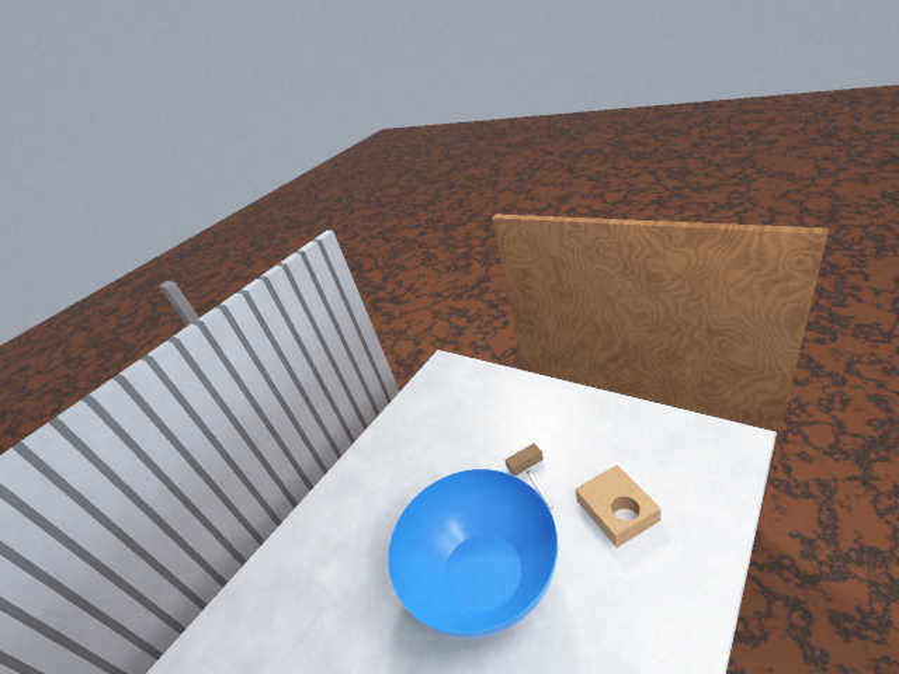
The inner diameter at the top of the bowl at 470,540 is 21.0cm.
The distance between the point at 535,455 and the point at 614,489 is 12.9cm.
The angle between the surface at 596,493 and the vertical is 90°.
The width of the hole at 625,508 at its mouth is 3.6cm.
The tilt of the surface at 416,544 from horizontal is 52°.
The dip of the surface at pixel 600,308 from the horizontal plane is 90°.
